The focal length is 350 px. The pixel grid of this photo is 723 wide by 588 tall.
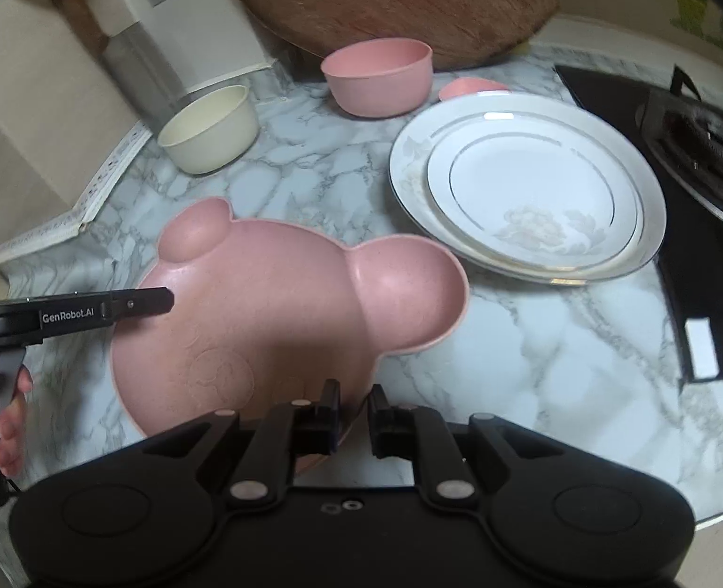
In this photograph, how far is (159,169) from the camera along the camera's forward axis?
37.6 cm

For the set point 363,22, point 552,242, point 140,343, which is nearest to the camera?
point 140,343

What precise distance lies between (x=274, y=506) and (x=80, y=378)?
324mm

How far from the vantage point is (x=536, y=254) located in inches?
7.54

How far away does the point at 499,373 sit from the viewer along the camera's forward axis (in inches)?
7.13

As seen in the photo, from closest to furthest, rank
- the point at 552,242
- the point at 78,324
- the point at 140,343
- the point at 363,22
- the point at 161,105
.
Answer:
the point at 78,324, the point at 140,343, the point at 552,242, the point at 363,22, the point at 161,105

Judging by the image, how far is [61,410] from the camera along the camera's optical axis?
0.232 meters

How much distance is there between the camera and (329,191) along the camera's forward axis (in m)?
0.285

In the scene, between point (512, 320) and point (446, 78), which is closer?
point (512, 320)

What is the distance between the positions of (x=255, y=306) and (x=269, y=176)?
176 mm

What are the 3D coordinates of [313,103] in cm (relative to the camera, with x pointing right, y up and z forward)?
(-5.8, 23.6, 38.3)

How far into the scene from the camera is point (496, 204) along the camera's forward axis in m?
0.229

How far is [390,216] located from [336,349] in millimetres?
124

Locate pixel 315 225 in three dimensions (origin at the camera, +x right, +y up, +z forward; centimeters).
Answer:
(-3.6, 5.4, 26.8)

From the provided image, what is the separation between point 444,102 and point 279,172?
0.167 metres

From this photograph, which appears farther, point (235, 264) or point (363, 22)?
point (363, 22)

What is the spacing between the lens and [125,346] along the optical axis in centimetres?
17.4

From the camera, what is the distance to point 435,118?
0.854 feet

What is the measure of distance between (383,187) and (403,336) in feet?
0.494

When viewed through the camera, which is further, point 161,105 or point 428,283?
point 161,105

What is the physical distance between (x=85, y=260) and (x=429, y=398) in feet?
1.339

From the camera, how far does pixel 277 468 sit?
62 mm

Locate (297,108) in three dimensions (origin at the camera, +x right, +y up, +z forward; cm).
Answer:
(-7.7, 22.9, 38.4)
